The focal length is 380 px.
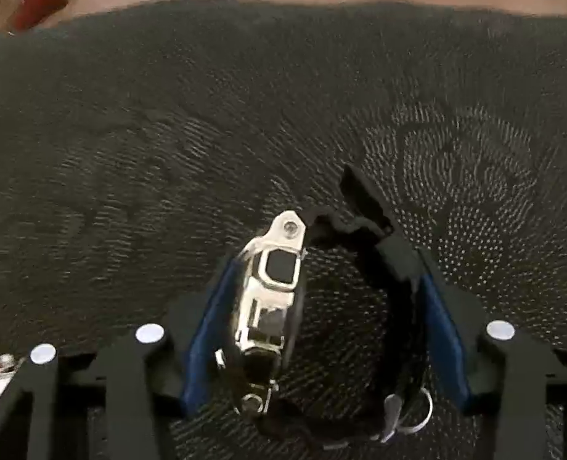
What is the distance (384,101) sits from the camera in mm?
183

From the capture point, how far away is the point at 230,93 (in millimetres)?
193

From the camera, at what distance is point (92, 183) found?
0.178 meters

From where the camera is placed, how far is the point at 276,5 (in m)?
0.225

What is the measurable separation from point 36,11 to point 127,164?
137.1 cm

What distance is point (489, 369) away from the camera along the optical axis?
6.7cm

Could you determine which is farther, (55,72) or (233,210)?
(55,72)

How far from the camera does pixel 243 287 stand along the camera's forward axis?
95mm

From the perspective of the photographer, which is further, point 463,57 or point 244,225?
point 463,57

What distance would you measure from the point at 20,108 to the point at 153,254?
0.164 m

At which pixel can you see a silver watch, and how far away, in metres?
[270, 298], 0.091 metres

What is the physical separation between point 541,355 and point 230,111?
0.569 ft

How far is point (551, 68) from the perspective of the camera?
0.186 meters

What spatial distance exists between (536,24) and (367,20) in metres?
0.138

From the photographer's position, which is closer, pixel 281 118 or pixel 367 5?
pixel 281 118

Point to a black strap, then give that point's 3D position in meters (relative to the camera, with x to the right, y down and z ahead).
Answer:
[386, 255], at (0.028, 0.008, 0.102)

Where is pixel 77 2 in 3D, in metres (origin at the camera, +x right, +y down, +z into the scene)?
(-0.791, -0.782, 1.052)

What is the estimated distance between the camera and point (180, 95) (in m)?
0.195

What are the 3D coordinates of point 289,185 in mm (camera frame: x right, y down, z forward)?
(3, -20, 168)
